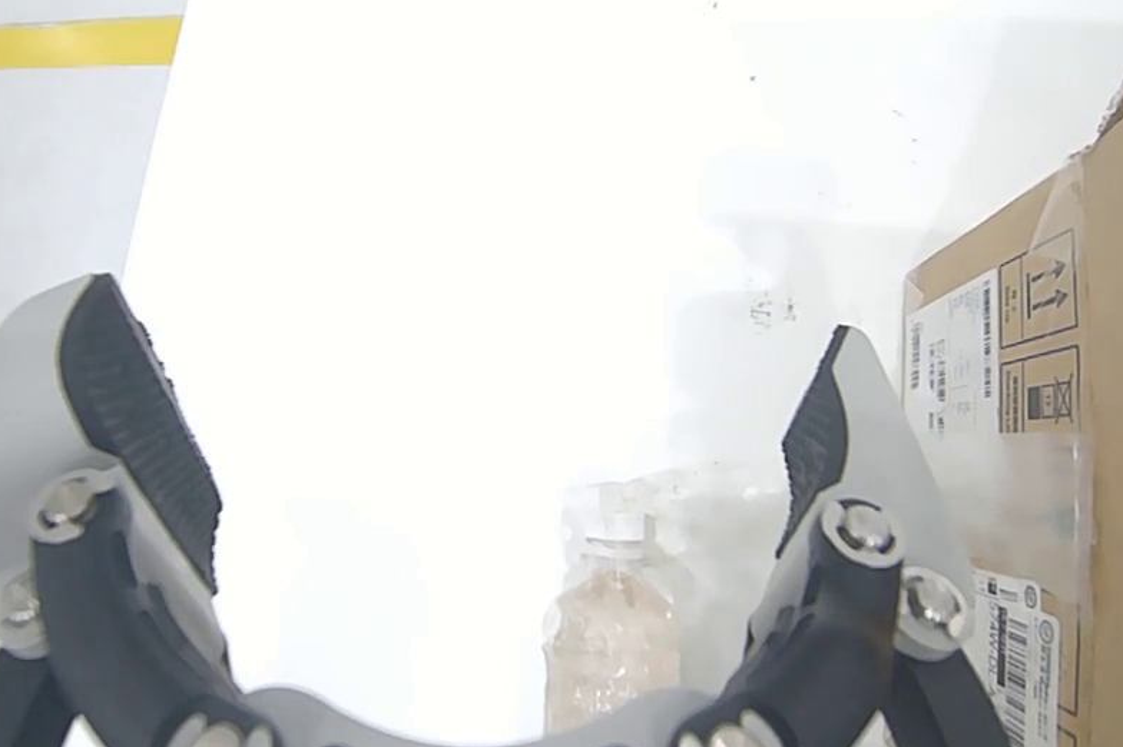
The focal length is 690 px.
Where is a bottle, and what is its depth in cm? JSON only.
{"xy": [613, 637], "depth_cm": 32.1}
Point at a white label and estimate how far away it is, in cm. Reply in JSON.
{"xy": [950, 358], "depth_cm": 27.2}
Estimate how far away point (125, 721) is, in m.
0.067
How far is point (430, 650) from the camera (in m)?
0.366
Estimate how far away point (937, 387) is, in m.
0.283
